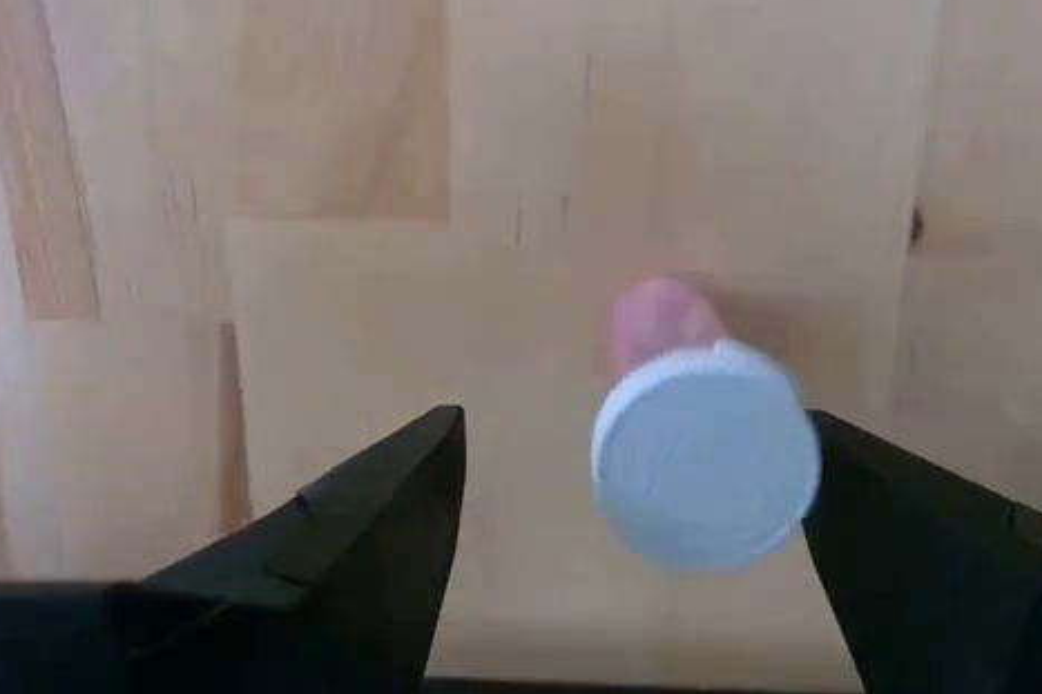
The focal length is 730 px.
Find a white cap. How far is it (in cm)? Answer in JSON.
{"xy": [706, 458], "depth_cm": 8.6}
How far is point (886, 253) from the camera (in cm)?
14.4
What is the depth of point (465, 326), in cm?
14.9
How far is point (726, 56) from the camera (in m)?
0.134
